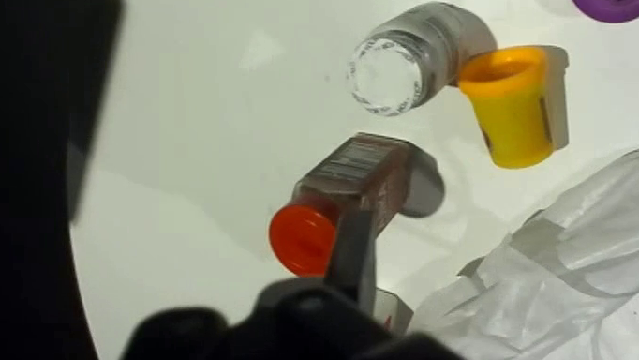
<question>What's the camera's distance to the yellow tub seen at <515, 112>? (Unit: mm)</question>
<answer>approximately 344 mm</answer>
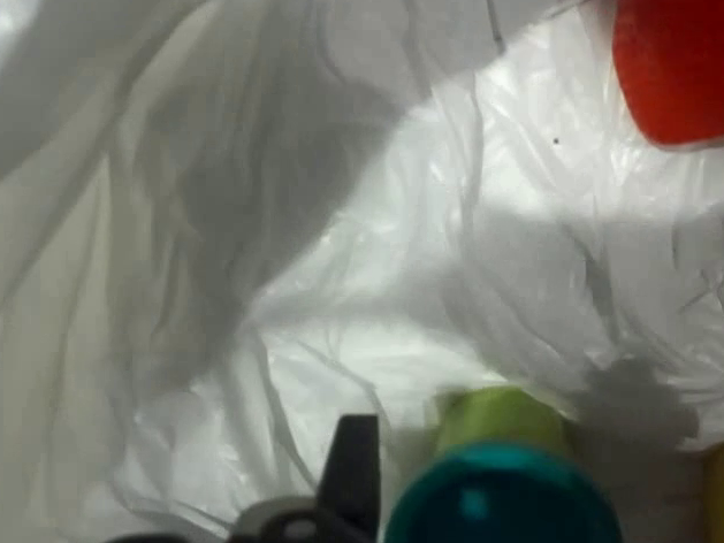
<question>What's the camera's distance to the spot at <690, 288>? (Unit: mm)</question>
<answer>approximately 203 mm</answer>
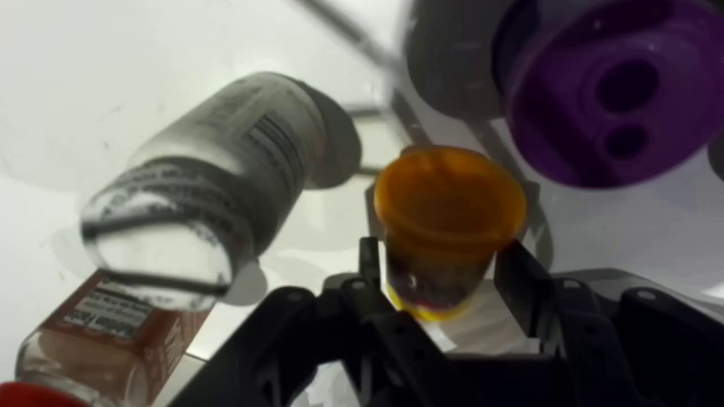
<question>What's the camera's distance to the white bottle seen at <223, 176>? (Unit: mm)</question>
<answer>approximately 101 mm</answer>
